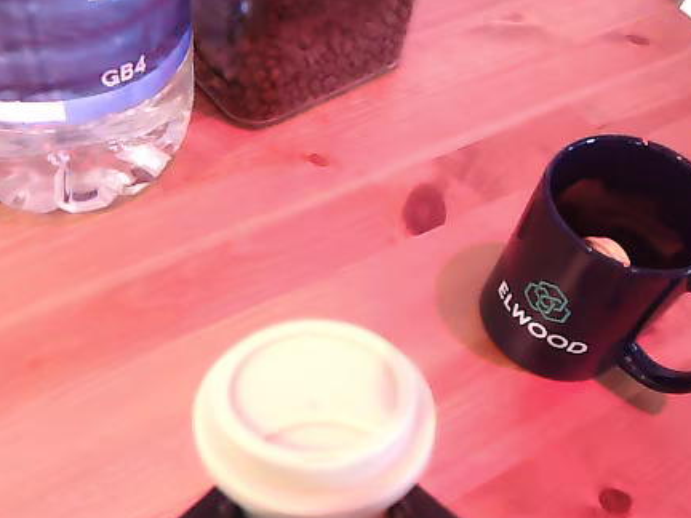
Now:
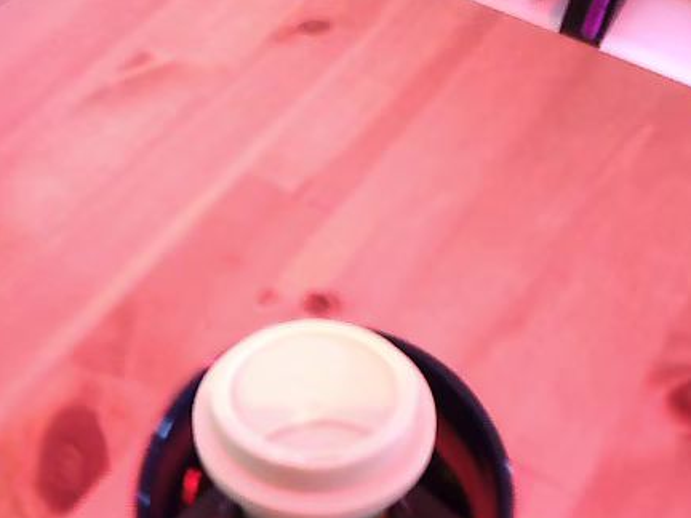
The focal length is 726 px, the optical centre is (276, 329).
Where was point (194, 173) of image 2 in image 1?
[534, 93]
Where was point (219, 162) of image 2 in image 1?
[552, 93]
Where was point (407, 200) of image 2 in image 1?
hidden
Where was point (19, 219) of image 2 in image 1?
[419, 79]
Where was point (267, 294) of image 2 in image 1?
hidden
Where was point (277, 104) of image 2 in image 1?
[599, 75]
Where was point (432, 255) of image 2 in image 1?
hidden
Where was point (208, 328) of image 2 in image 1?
[520, 177]
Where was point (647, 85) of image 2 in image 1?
out of view
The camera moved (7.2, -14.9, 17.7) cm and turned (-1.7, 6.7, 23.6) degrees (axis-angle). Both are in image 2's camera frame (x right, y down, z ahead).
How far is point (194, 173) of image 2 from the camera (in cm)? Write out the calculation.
Same point in image 1: (534, 93)
Lens distortion: small
Without the rotation = (534, 93) rotated by (1.7, -6.7, -23.6) degrees = (329, 10)
Disparity in y = 10 - 173 = -163 px
Pixels from centre = 10 - 329 = -319 px
Depth = (focal length * move down - pixels from centre * move ahead) / disparity = (726 * (-14.9) - (-319) * 17.7) / (-163) = (-10817.4 - (-5646.3)) / (-163) = -5171.1 / (-163) = 31.7 cm
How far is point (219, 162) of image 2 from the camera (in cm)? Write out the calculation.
Same point in image 1: (552, 93)
Lens distortion: small
Without the rotation = (552, 93) rotated by (1.7, -6.7, -23.6) degrees = (345, 4)
Disparity in y = 4 - 162 = -158 px
Pixels from centre = 4 - 329 = -325 px
Depth = (focal length * move down - pixels from centre * move ahead) / disparity = (726 * (-14.9) - (-325) * 17.7) / (-158) = (-10817.4 - (-5752.5)) / (-158) = -5064.9 / (-158) = 32.1 cm
